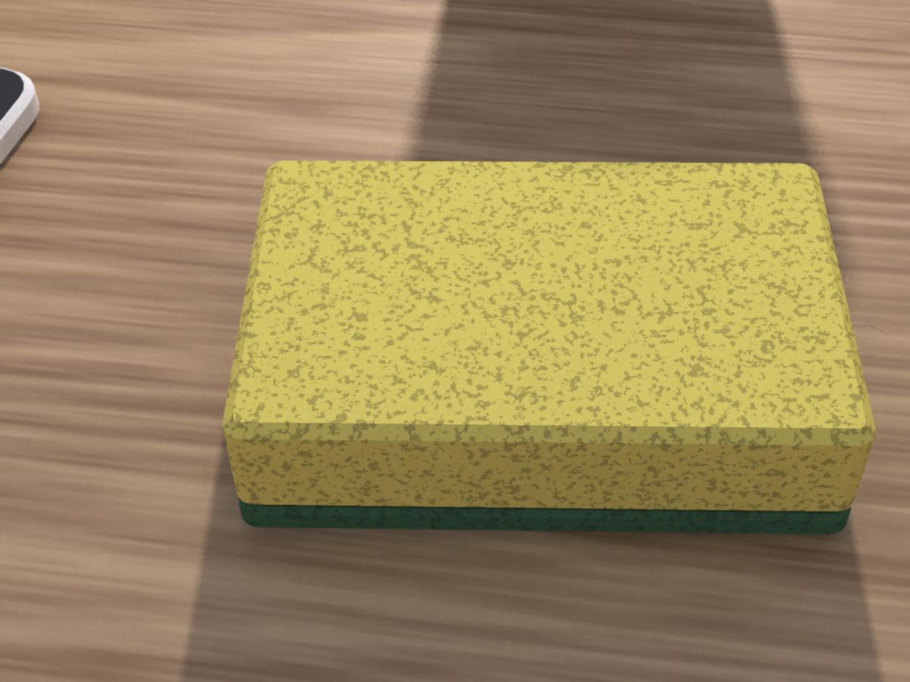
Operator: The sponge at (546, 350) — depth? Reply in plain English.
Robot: The camera is 9.6 in from the sponge at (546, 350).
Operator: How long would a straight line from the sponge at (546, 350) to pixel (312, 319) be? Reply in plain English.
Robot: Roughly 1.6 in in a straight line.
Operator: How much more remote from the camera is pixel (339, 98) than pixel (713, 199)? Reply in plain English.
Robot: By about 2.7 in.
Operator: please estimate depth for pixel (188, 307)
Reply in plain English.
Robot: 11.5 in from the camera.
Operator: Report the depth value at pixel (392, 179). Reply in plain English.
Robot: Roughly 10.8 in from the viewpoint.
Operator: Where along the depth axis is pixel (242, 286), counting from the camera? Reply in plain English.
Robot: Pixel (242, 286) sits about 11.7 in away.
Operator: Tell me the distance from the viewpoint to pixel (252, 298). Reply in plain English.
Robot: Around 10.0 in.
